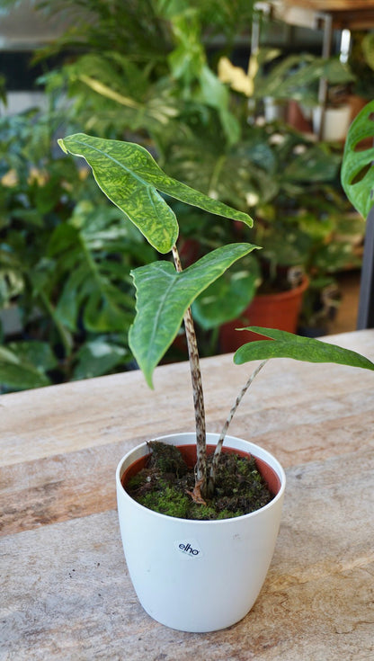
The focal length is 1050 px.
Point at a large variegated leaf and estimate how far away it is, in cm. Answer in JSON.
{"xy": [141, 187], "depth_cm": 84.4}
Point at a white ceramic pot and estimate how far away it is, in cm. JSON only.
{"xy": [199, 550], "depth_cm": 85.0}
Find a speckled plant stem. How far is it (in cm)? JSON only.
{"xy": [196, 389], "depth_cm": 86.5}
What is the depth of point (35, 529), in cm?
104.8
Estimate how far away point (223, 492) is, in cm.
93.0
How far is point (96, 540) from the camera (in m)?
1.03
